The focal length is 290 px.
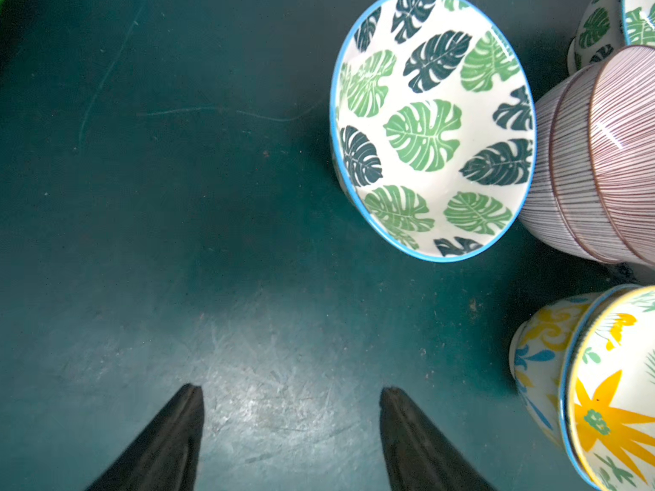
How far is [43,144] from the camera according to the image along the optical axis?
0.121m

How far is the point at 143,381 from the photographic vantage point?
13.9 cm

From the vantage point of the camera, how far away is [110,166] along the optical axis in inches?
5.20

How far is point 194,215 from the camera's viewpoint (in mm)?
148

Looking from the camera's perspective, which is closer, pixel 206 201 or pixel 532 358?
pixel 206 201

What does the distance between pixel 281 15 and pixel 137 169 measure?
0.120 metres

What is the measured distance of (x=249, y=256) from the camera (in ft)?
0.527

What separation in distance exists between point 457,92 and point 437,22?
0.133 ft

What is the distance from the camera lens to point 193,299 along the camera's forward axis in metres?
0.149

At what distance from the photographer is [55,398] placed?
0.408 feet

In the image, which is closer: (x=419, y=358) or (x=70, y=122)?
(x=70, y=122)

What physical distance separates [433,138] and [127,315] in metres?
0.204

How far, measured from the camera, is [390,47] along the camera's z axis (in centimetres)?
15.4

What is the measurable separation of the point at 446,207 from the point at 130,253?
0.179 meters

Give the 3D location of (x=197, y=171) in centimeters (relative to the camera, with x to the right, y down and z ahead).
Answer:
(-7.2, -3.8, 14.9)

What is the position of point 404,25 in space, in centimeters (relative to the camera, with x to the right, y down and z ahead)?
(3.7, -10.3, 14.6)

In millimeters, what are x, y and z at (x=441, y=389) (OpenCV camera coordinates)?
(78, 95, 216)

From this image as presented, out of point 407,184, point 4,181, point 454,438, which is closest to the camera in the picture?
point 4,181

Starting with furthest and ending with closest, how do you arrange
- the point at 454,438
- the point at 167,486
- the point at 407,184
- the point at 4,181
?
the point at 454,438, the point at 407,184, the point at 4,181, the point at 167,486

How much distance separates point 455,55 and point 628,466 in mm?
259

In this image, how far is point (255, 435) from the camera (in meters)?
0.161

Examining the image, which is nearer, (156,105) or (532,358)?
(156,105)

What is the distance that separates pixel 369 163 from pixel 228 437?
6.67 inches
